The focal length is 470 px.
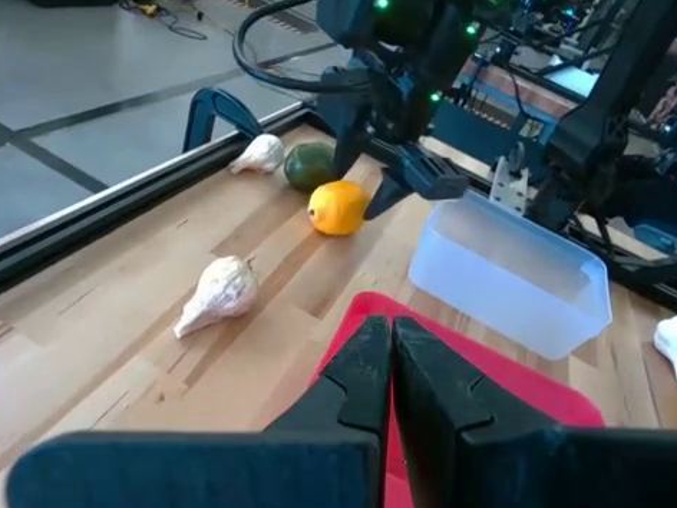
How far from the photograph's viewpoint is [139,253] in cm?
37.4

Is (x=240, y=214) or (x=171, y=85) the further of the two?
(x=171, y=85)

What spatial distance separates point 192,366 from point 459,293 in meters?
0.252

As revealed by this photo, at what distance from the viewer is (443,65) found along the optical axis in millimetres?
367

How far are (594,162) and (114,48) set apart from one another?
3036 mm

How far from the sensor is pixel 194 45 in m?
3.280

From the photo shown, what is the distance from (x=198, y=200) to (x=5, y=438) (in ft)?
0.849

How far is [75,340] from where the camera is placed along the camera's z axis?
0.298 m

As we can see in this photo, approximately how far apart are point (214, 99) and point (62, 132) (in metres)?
1.798

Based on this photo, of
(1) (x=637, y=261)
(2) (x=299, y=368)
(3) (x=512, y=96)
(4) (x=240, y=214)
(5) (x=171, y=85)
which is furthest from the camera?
(5) (x=171, y=85)

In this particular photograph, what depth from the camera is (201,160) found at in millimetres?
480

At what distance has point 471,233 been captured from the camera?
513 mm

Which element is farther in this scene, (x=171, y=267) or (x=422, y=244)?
(x=422, y=244)

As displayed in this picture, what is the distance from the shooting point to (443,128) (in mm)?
1510

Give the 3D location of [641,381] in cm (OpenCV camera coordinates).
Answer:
(30.7, 12.8, 45.6)

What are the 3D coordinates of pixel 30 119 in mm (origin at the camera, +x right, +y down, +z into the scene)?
(-1301, -567, 1992)

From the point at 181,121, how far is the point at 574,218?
2.184 metres

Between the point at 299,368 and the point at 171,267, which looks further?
the point at 171,267

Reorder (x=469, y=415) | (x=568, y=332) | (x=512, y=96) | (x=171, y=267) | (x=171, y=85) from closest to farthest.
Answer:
(x=469, y=415)
(x=171, y=267)
(x=568, y=332)
(x=512, y=96)
(x=171, y=85)

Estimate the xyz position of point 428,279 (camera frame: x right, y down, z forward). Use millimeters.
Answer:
(87, 24, 448)

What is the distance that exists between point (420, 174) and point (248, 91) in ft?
9.312

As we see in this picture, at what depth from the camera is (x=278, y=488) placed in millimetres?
36

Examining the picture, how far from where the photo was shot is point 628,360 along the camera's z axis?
475 mm
